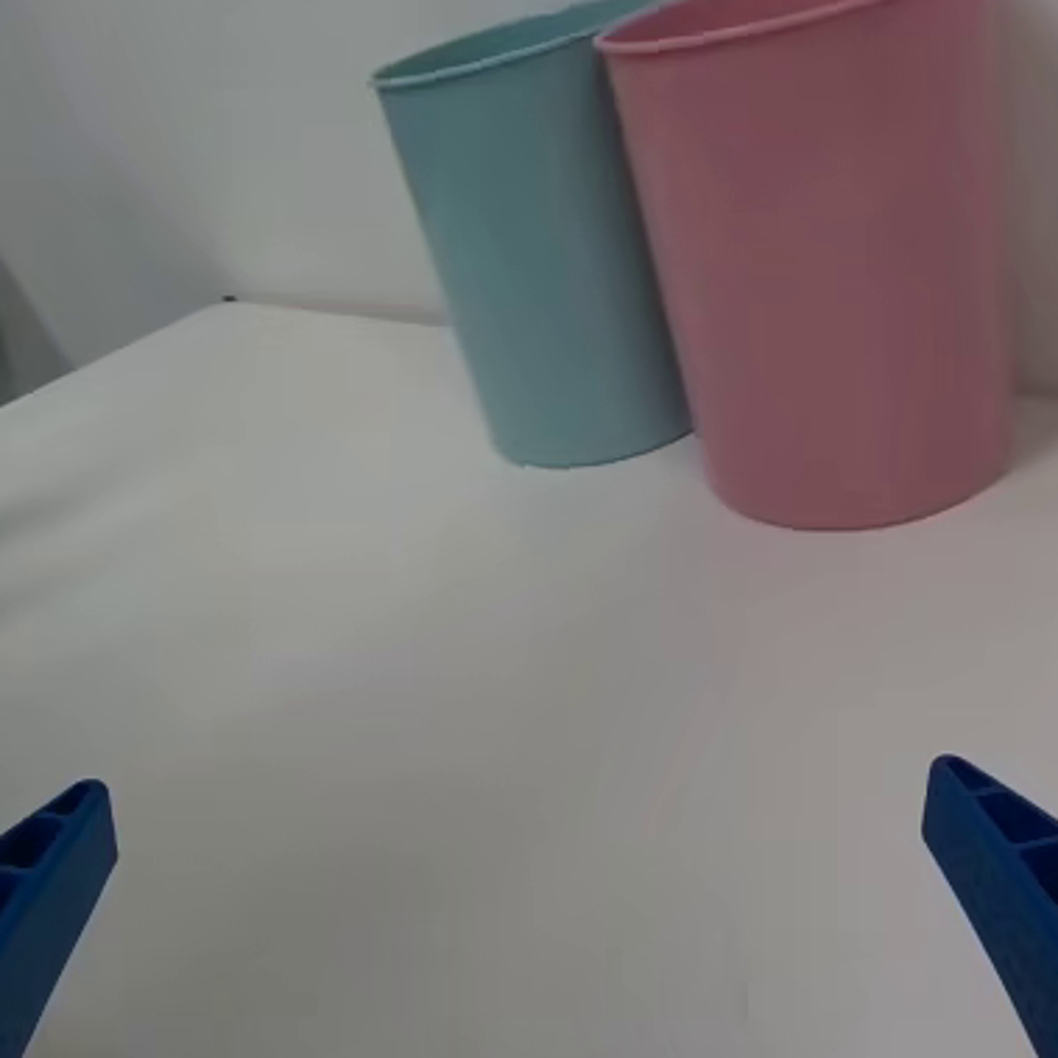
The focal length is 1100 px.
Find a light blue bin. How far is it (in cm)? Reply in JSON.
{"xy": [537, 235], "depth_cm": 54.9}
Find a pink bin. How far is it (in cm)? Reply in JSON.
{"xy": [827, 235], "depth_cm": 42.9}
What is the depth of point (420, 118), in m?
0.54
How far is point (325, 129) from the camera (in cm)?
89.5
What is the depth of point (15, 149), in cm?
140.2
